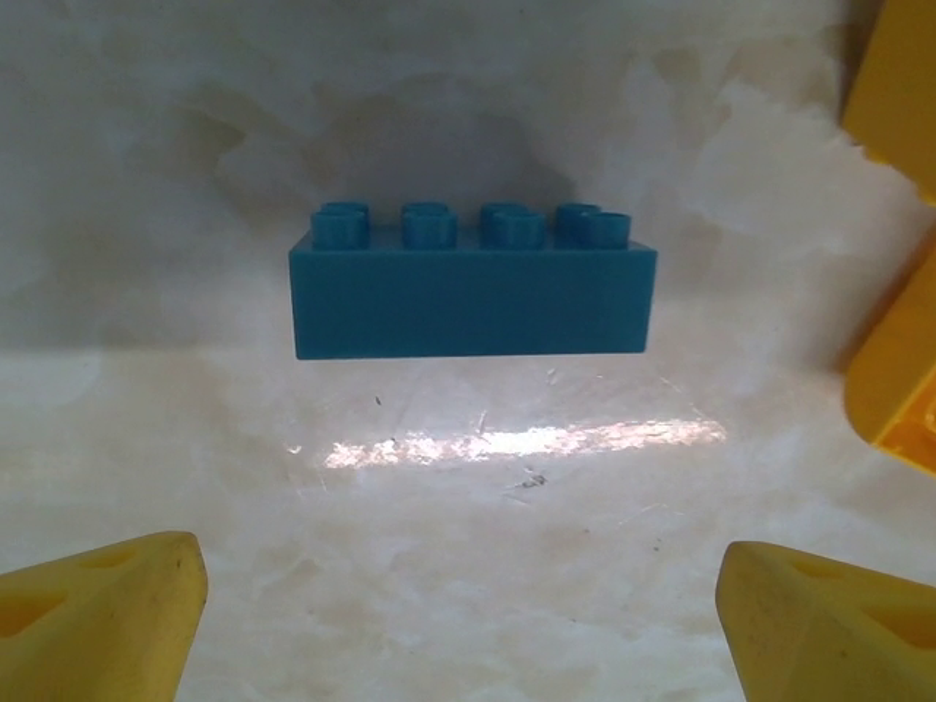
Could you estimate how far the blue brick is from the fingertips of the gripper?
47 millimeters
